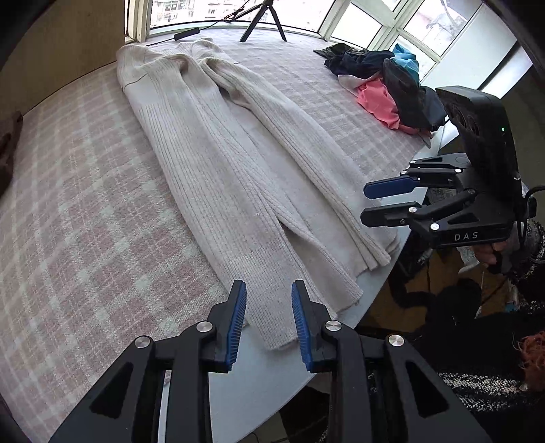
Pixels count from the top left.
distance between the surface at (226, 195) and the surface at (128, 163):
117mm
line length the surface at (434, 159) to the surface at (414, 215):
108mm
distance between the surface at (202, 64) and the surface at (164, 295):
303mm
